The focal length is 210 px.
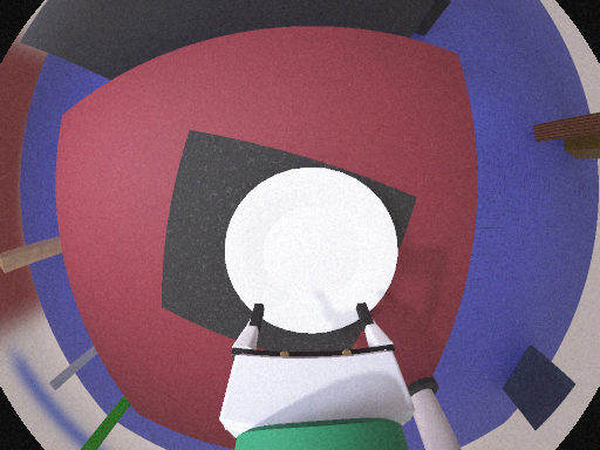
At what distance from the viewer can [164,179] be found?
10.28 inches

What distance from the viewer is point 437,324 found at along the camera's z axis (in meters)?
0.278

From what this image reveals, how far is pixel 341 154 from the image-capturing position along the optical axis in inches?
9.70

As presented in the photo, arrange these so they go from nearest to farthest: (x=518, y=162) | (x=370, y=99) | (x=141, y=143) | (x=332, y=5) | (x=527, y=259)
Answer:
(x=370, y=99) < (x=141, y=143) < (x=332, y=5) < (x=518, y=162) < (x=527, y=259)

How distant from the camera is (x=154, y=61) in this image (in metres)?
0.229

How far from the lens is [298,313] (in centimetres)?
26.9

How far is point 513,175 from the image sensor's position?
86.4cm

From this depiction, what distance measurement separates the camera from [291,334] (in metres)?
0.288

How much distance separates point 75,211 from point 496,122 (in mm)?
1942

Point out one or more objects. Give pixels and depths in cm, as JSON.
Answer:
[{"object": "plate", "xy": [311, 249], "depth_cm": 26.2}]

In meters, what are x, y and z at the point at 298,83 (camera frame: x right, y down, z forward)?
(-0.002, -0.184, 0.234)

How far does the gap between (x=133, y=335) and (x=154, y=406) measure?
1.111 ft

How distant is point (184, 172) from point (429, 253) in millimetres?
362

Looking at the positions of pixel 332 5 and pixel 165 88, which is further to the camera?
pixel 332 5

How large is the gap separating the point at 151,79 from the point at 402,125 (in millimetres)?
403

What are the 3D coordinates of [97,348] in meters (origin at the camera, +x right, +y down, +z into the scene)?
(-0.613, 0.375, 0.349)

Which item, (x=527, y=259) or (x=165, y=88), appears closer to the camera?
(x=165, y=88)

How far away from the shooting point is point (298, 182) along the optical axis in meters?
0.239
